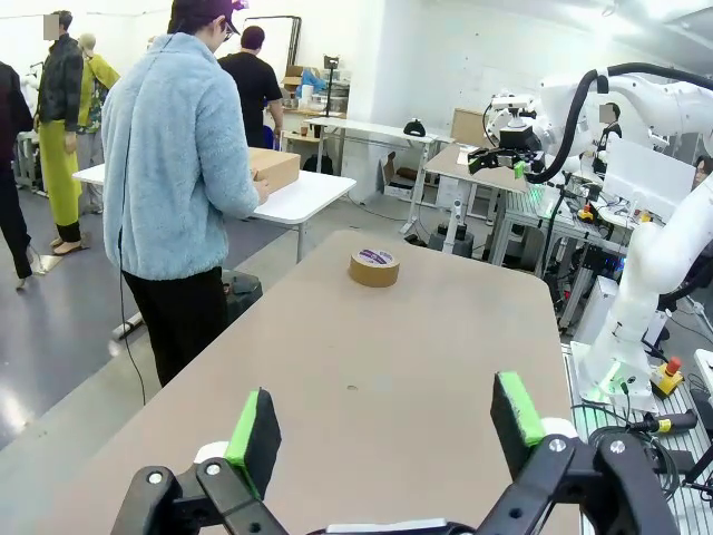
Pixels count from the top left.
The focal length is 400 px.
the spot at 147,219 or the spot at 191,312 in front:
spot at 147,219
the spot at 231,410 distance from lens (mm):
508
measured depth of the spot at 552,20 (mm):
3993
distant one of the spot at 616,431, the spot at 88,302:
spot at 88,302
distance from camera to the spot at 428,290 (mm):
868
